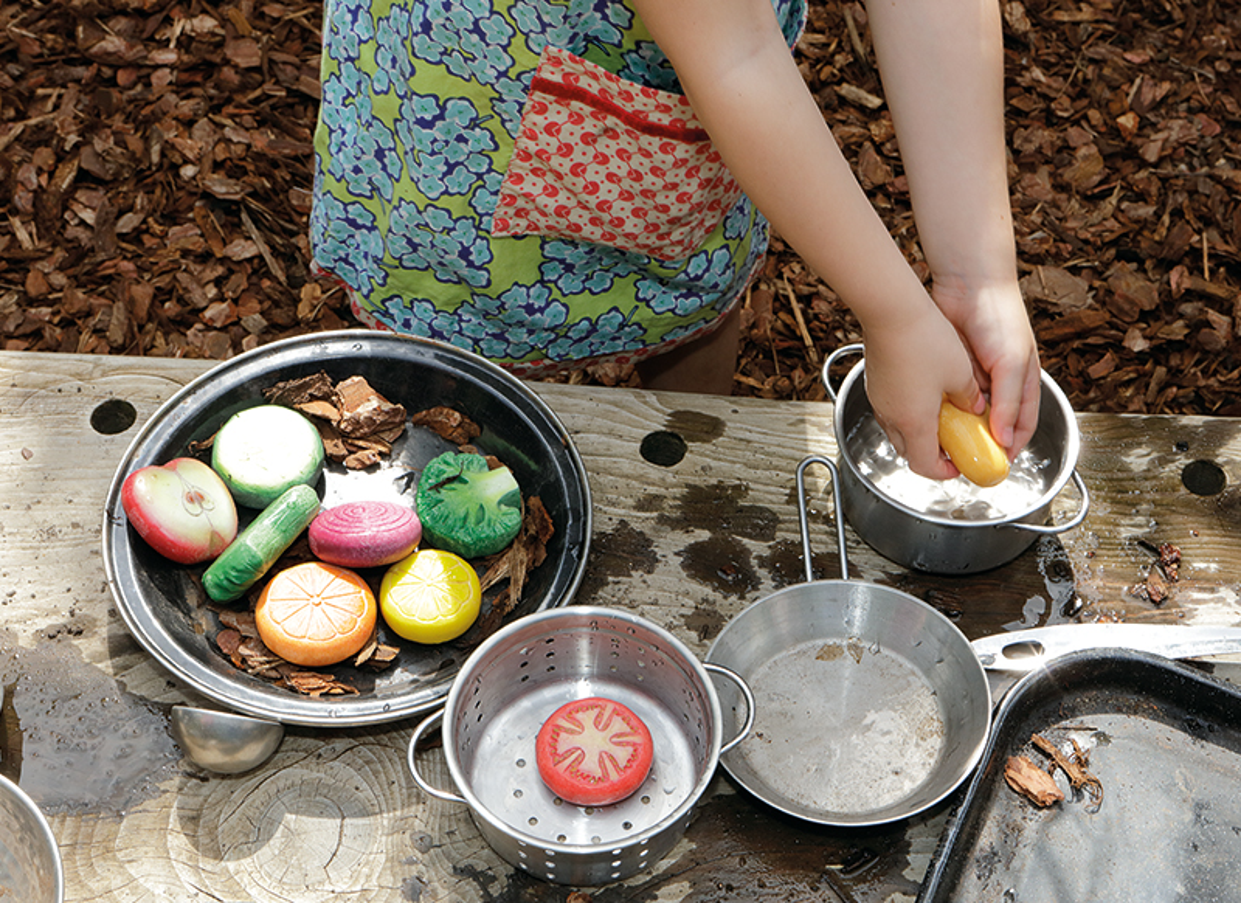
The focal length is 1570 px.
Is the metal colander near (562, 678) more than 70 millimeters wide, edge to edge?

Yes.

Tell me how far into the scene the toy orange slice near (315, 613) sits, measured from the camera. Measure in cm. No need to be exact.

~83 centimeters.

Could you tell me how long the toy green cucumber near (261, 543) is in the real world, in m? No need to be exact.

~0.08 meters.

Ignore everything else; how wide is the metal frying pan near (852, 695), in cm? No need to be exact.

~15 centimeters.

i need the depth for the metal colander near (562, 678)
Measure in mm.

~845 millimeters.

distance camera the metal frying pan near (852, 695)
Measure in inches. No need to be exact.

~34 inches.

